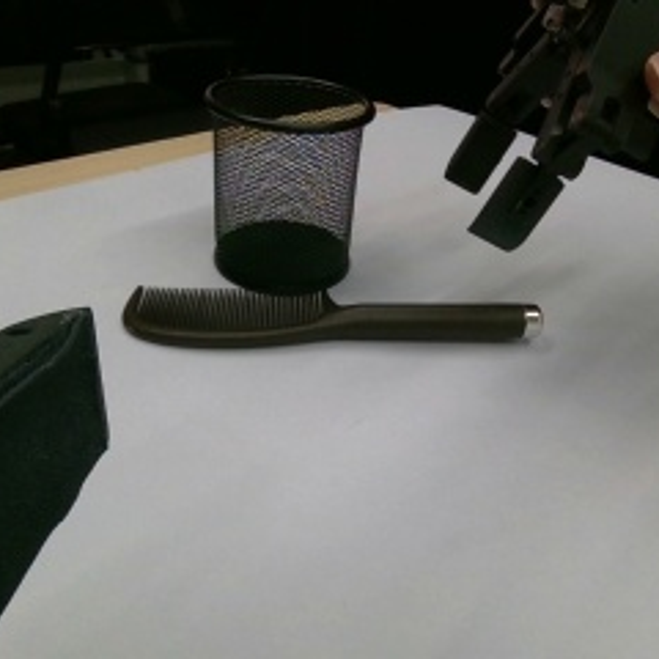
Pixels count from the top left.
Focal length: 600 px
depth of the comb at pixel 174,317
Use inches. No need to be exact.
12 in
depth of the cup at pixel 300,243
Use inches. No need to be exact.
13 in
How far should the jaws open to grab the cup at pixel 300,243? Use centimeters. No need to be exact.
8 cm
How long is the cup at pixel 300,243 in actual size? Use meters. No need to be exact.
0.13 m
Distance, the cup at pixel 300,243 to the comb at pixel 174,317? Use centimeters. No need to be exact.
8 cm
